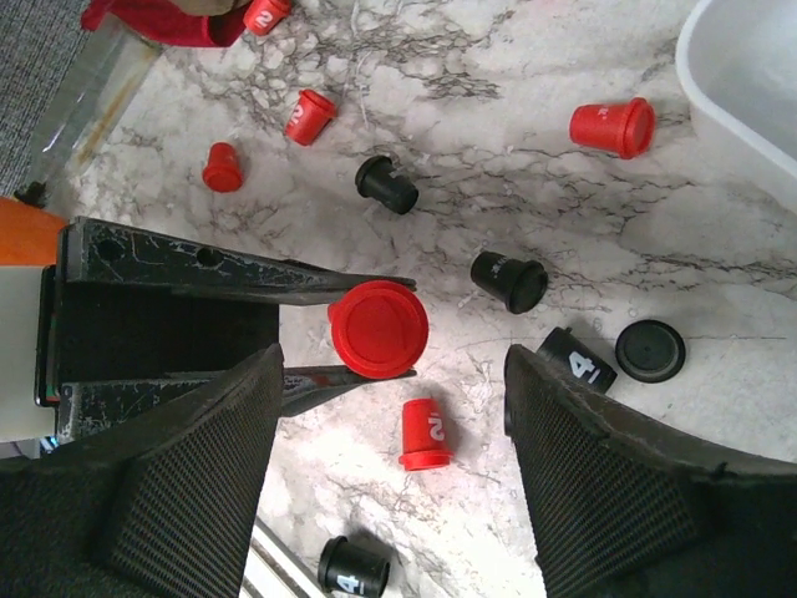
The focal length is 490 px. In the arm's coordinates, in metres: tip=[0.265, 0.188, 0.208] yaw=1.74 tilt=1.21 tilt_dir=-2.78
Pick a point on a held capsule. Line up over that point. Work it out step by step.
Held capsule: pixel (377, 328)
Where the gripper would land: (529, 404)
Offset right in the image ≈ -0.015 m
Offset up in the image ≈ 0.017 m
Image right, in the arm's axes = (cos(yaw), sin(yaw)) = (cos(1.74), sin(1.74)) = (-0.168, 0.986)
Image up, in the arm's axes = (-sin(yaw), cos(yaw)) = (-0.986, -0.168)
Move = offset right × image right + offset up × image up = -0.015 × (-0.168, 0.986) + 0.017 × (-0.986, -0.168) = (-0.014, -0.018) m
Goal = tip + move = (0.265, 0.188) + (-0.014, -0.018) = (0.251, 0.170) m
Length of the move = √((-0.014)² + (-0.018)²) = 0.023 m
Lined up already (within 0.02 m)? 0.023 ≥ 0.02, so no
